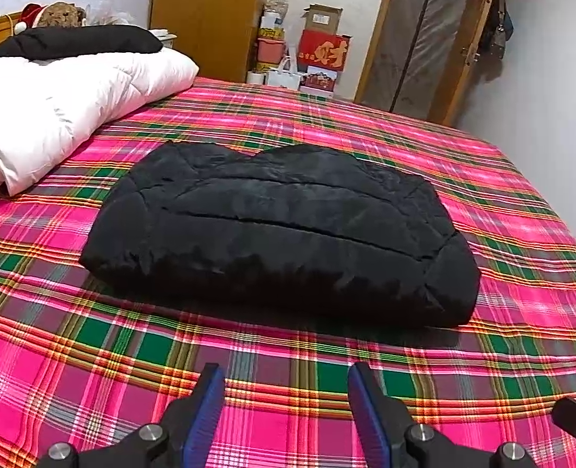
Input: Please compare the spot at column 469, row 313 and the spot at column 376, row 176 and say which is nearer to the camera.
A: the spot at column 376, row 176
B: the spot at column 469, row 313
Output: B
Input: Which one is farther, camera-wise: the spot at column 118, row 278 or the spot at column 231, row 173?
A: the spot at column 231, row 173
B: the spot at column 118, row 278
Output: A
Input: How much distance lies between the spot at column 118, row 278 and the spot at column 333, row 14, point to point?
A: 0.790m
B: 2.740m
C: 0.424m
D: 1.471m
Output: B
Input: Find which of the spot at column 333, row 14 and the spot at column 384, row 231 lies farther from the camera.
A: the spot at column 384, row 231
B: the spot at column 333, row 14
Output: B
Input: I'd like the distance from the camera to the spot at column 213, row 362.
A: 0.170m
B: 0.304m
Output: B
